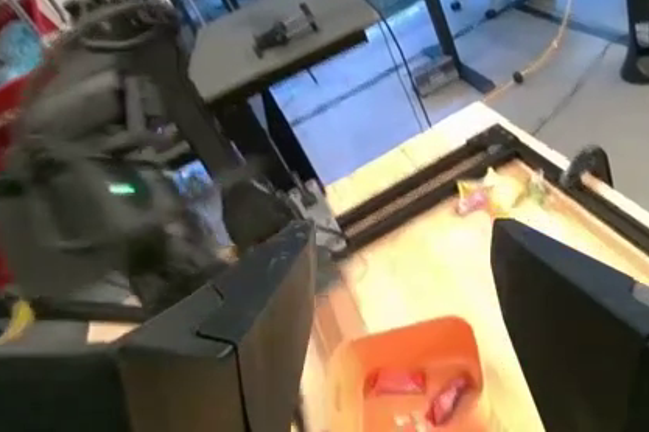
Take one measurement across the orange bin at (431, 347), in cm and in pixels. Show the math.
Real span ≈ 15.7 cm
Edges: (329, 374), (481, 374)
Span in pixels = 481 - 329 = 152 px
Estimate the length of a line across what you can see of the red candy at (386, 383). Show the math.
Real span ≈ 6.6 cm
Edges: (364, 383), (425, 383)
Span in pixels = 425 - 364 = 61 px
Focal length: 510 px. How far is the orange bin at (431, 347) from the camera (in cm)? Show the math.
Distance from the camera = focal length * real span / span in pixels = 510 * 15.7 / 152 = 52.7 cm
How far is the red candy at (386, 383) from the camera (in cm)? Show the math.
Distance from the camera = focal length * real span / span in pixels = 510 * 6.6 / 61 = 55.2 cm
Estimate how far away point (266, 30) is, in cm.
125.6
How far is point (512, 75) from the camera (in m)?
2.551
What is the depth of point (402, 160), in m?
0.852
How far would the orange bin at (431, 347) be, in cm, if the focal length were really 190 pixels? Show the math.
Distance from the camera = focal length * real span / span in pixels = 190 * 15.7 / 152 = 19.6 cm
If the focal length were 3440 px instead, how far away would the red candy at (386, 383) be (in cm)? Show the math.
Distance from the camera = focal length * real span / span in pixels = 3440 * 6.6 / 61 = 372.2 cm
